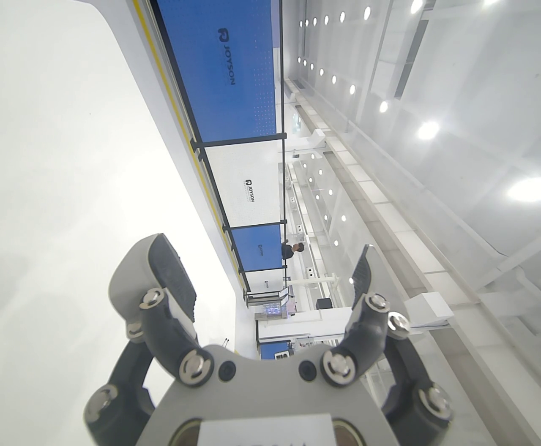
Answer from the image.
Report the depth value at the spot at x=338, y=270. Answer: 17.2 ft
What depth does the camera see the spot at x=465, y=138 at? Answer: 7.5 ft
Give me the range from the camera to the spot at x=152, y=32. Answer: 5.0 ft
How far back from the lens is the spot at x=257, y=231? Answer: 9.7 ft
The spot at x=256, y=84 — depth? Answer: 6.4 ft
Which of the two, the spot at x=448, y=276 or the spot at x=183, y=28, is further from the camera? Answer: the spot at x=448, y=276
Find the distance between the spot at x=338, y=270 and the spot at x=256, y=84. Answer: 15.2 ft
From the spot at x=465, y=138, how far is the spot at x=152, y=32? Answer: 11.6 ft
